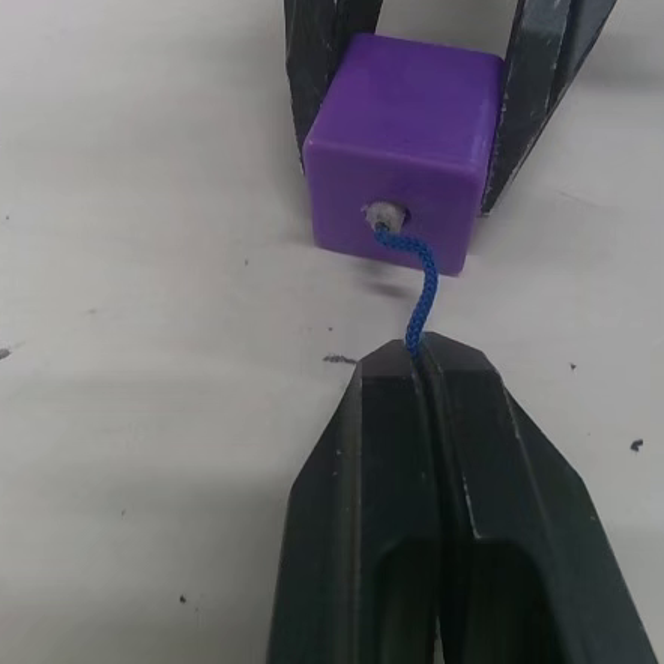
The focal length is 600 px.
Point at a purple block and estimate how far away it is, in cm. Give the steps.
Location: (403, 129)
Edge pixels: (312, 132), (485, 167)
Size in the image = √((485 - 312)² + (167 - 132)²) = 177 px
Physical size ≈ 2.7 cm
Depth = focal length × physical size / size in the image = 600 × 2.7 / 177 = 9.2 cm
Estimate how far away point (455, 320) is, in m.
0.105
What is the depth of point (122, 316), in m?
0.104
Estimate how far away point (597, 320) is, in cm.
10.5
